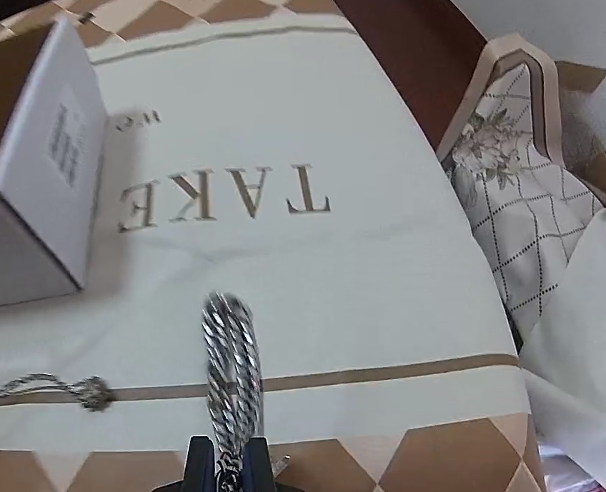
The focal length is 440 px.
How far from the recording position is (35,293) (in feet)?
0.536

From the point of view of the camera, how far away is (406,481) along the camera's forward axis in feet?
0.454

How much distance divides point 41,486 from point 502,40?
63.3 centimetres

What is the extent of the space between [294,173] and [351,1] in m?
1.167

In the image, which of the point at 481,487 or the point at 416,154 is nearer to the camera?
the point at 481,487

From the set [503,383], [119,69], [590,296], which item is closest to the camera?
[503,383]

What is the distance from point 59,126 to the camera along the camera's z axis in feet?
0.525

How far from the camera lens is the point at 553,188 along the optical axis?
560 millimetres

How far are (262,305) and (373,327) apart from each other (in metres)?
0.044

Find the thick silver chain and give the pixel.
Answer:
(231, 363)

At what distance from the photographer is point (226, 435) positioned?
0.449 ft

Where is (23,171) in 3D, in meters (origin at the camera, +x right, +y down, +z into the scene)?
(-0.093, -0.030, 0.128)

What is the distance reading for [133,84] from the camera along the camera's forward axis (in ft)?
0.801

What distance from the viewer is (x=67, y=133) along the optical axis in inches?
6.61

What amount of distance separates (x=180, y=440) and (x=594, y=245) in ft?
1.817

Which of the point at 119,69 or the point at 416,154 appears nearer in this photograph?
the point at 416,154

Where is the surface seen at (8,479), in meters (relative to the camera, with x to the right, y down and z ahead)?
(-0.117, 0.090, 0.129)

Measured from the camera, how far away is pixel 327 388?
6.12 inches
